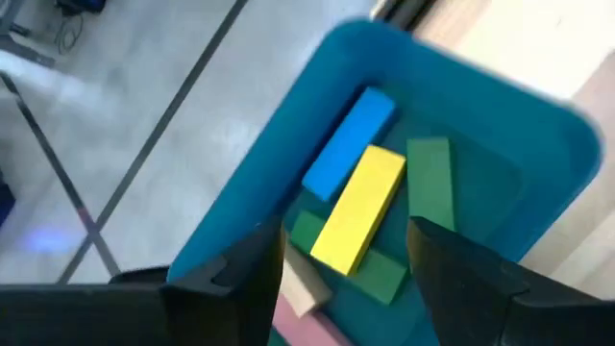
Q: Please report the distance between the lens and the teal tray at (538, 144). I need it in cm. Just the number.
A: 14.1
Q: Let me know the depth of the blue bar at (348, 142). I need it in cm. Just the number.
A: 19.8
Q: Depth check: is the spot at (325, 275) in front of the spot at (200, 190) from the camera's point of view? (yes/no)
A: Yes
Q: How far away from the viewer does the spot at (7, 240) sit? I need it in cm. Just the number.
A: 213.1
